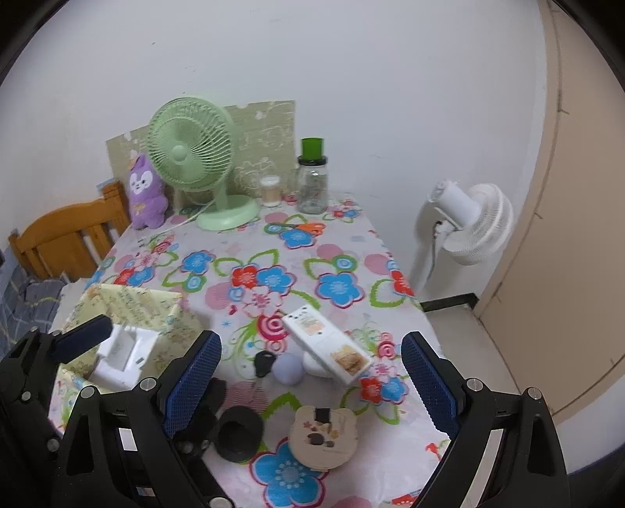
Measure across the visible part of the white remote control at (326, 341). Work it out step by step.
Actual size: about 4.8 cm
Edge pixels: (312, 358), (338, 328)
Apparent size = sqrt((338 - 312)^2 + (358 - 328)^2) = 40 px
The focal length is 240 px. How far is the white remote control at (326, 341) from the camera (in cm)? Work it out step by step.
Depth = focal length * actual size / apparent size = 240 * 4.8 / 40 = 28.8 cm
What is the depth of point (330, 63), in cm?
45.8
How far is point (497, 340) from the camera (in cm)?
101.3
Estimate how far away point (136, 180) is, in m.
0.509
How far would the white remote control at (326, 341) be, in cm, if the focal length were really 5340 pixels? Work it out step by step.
Depth = focal length * actual size / apparent size = 5340 * 4.8 / 40 = 640.8 cm
